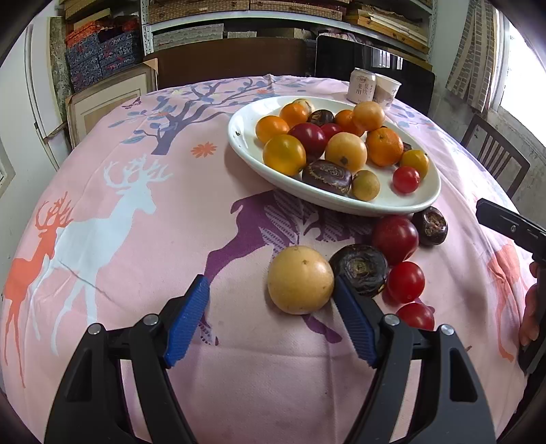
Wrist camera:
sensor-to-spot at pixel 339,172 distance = 16.9 centimetres
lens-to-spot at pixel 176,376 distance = 9.1 centimetres
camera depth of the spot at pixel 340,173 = 16.8 centimetres
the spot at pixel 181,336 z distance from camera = 7.2 centimetres
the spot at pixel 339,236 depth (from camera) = 16.3 centimetres
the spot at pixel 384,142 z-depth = 19.7 centimetres
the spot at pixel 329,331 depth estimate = 11.6 centimetres
